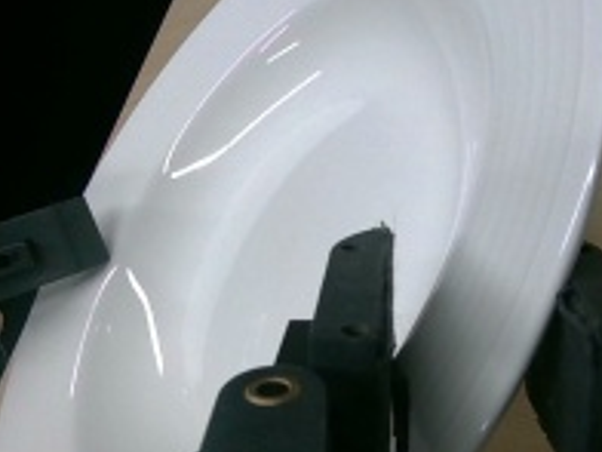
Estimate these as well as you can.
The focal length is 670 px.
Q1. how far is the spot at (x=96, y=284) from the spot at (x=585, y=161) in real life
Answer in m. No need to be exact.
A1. Close to 0.19 m.

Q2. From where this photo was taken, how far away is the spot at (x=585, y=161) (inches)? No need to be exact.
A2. Close to 3 in.

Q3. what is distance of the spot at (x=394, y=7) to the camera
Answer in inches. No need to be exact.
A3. The depth is 7 in.

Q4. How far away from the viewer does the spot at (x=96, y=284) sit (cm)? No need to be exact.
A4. It's about 23 cm away.

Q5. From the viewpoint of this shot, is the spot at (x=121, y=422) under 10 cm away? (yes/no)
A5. no

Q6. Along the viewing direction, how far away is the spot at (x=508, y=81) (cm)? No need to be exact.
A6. About 10 cm from the camera.

